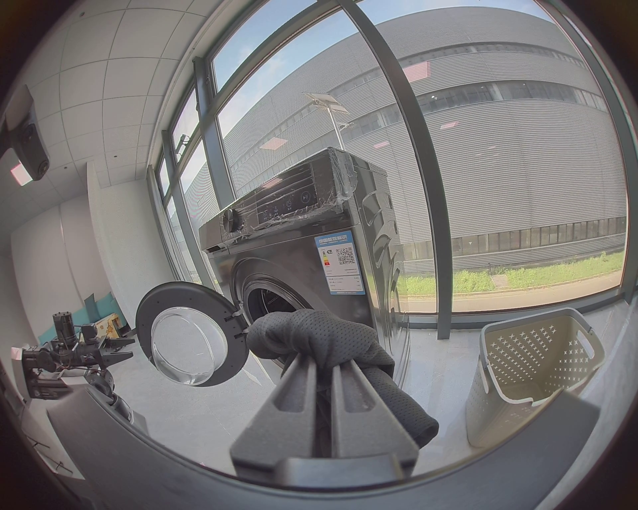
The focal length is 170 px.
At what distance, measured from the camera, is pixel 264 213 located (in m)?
0.328

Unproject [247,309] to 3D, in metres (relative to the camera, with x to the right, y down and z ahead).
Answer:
(-0.251, 0.191, 0.559)

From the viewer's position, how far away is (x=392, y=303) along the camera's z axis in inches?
15.09

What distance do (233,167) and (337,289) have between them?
1573mm

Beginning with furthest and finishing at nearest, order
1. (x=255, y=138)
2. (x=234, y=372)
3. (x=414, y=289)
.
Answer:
(x=255, y=138) → (x=414, y=289) → (x=234, y=372)

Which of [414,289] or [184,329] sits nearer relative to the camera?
[184,329]

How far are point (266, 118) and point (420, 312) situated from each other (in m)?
1.630

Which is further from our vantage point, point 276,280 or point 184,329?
point 184,329

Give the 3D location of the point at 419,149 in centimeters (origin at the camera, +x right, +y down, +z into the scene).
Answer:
(39.4, -41.6, 55.7)

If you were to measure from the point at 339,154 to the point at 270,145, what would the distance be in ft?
3.611

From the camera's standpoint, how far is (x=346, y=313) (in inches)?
12.38

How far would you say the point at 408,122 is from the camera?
0.536 m

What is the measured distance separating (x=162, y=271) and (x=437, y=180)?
13.958 ft

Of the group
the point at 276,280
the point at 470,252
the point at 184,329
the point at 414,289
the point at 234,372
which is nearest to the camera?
the point at 276,280

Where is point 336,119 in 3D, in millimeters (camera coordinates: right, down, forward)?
(92, -733, 782)

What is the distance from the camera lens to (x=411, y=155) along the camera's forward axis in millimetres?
670

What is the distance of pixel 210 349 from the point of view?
1.528 feet

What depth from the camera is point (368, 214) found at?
30.3cm

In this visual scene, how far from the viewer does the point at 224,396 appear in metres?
0.718

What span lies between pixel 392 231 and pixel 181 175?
301.4 centimetres

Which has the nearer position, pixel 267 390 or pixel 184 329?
pixel 184 329

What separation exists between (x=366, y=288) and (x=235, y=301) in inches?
20.10

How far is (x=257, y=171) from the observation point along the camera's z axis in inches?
47.58
